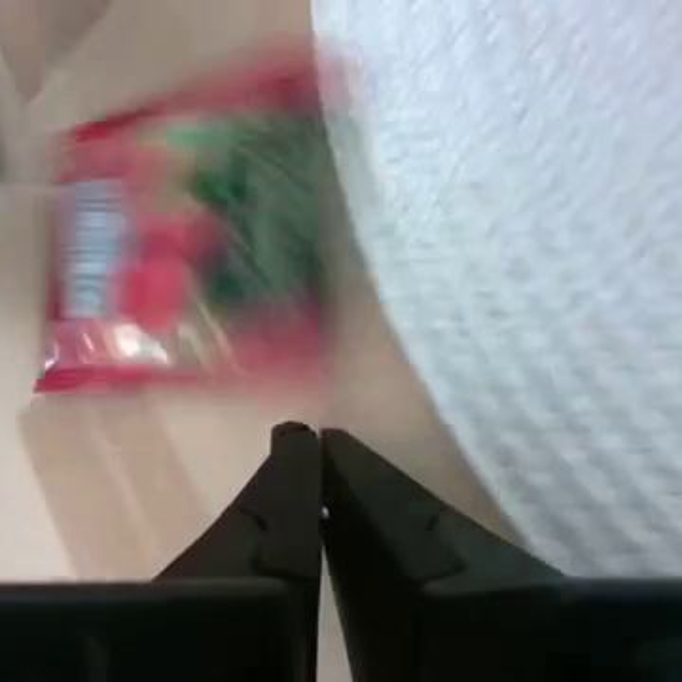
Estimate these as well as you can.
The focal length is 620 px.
<question>What would it take, sideways and vertically, for the arm to point at the white plate seen at (637,285)? Give it in inches.</question>
<answer>right by 1.7, then up by 1.3</answer>
